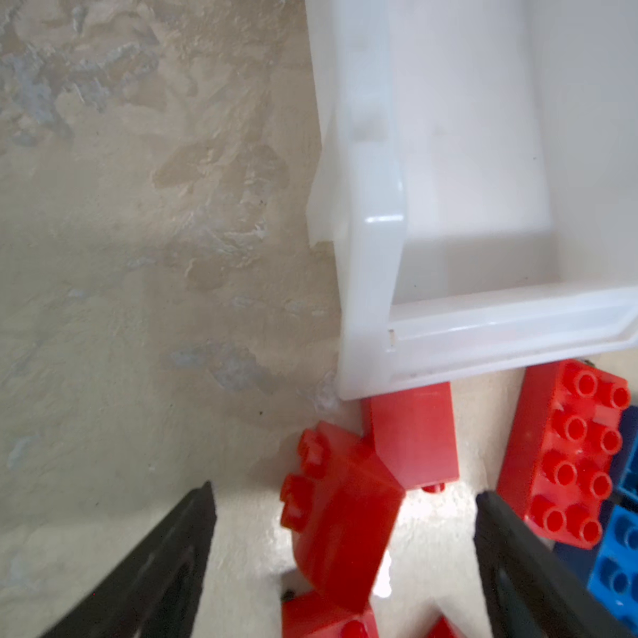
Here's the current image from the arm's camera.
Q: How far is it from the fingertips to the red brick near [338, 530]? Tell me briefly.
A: Around 1.1 centimeters to the red brick near [338, 530].
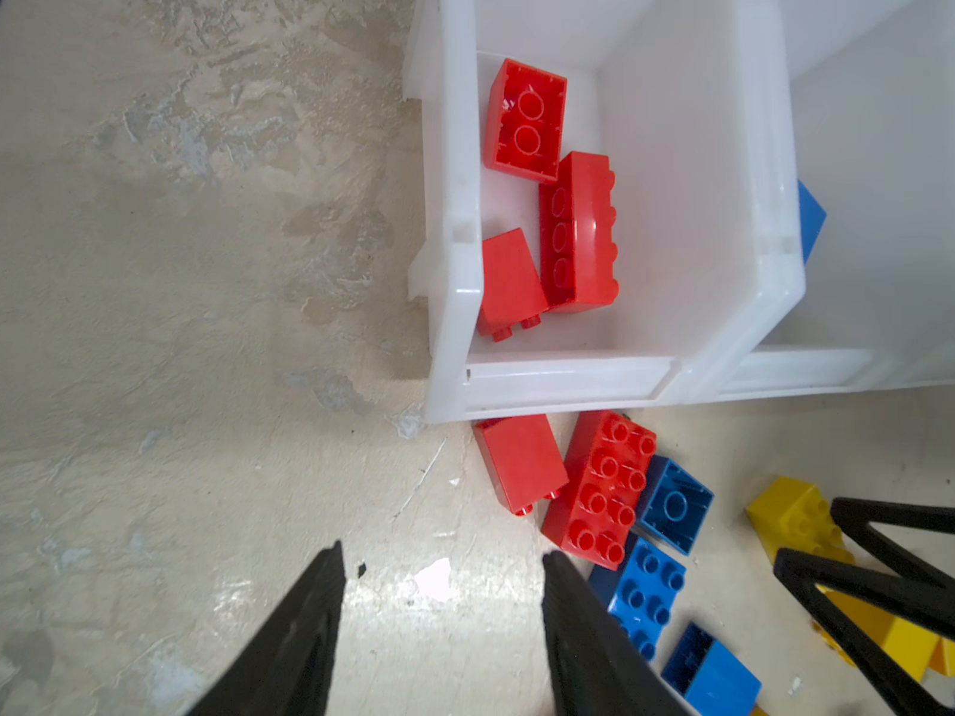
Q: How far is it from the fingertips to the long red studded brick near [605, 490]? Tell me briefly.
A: Around 12.3 centimeters to the long red studded brick near [605, 490].
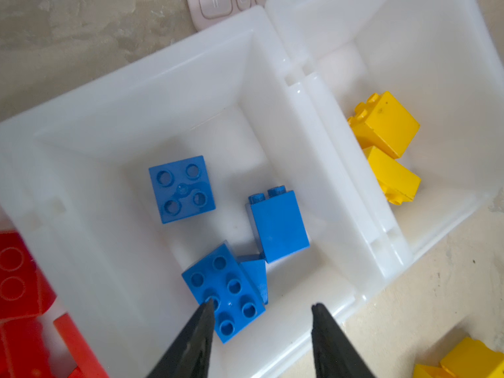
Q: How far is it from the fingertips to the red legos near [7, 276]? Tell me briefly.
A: Around 15.2 centimeters to the red legos near [7, 276].
